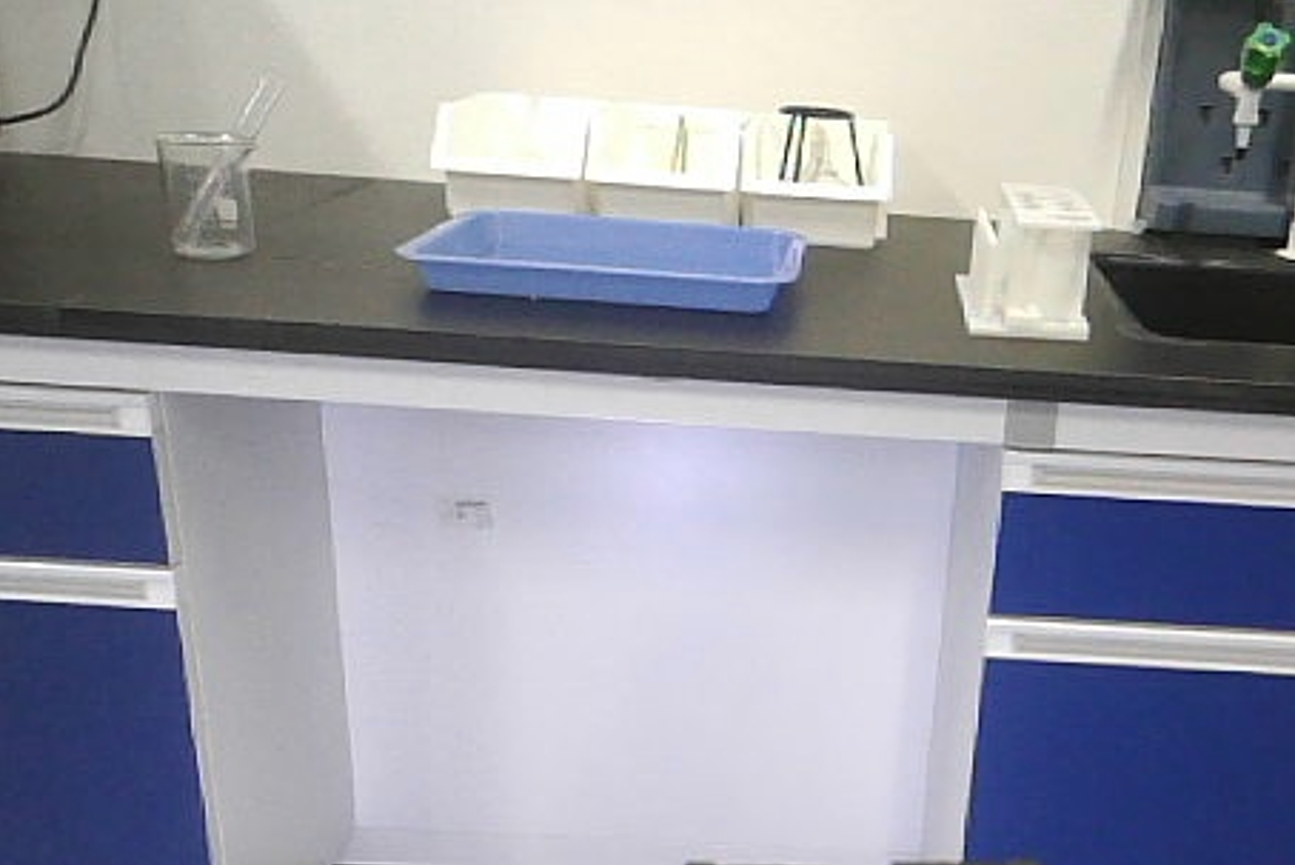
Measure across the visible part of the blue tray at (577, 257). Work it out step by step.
Real size ~ 32.9 cm
Edge pixels: (406, 245), (796, 274)
Size in pixels = sqrt((796 - 406)**2 + (274 - 245)**2) = 391 px
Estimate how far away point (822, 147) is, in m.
1.53
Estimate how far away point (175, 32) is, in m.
1.67
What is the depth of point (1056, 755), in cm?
121.0
